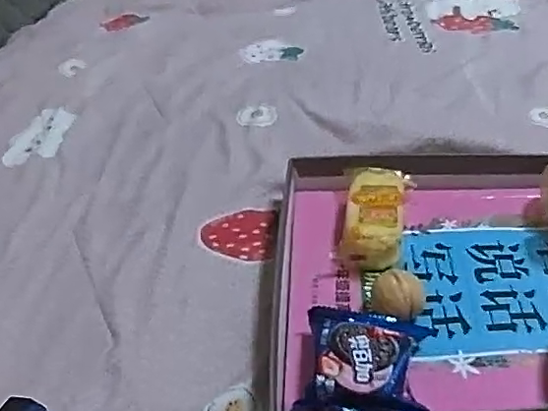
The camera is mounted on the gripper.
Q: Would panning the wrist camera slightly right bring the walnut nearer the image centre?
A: yes
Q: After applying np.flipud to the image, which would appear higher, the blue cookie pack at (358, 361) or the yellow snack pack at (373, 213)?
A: the blue cookie pack
